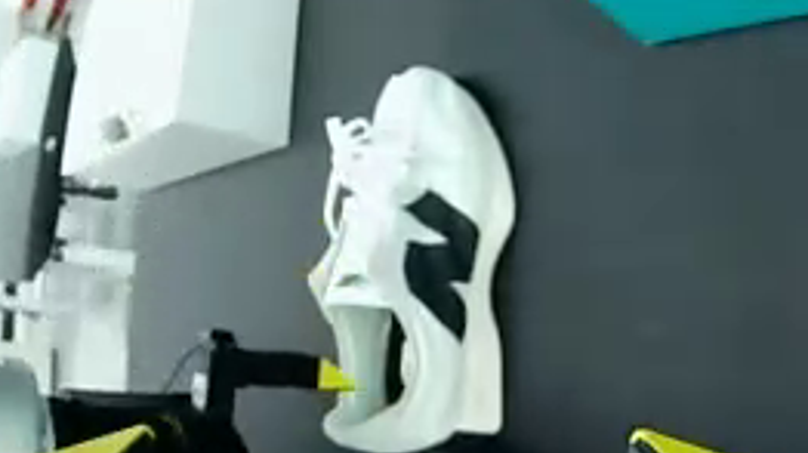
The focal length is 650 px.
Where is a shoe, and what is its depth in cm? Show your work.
Pixel: (424, 192)
Edge pixels: (326, 257), (495, 267)
Span in pixels = sqrt((495 - 326)^2 + (267 - 257)^2) = 169 px
True span: about 12.2 cm
Distance = focal length * true span / span in pixels = 650 * 12.2 / 169 = 46.9 cm
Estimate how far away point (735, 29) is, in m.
0.369
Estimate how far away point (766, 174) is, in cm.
34.6
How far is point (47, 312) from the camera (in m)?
3.386
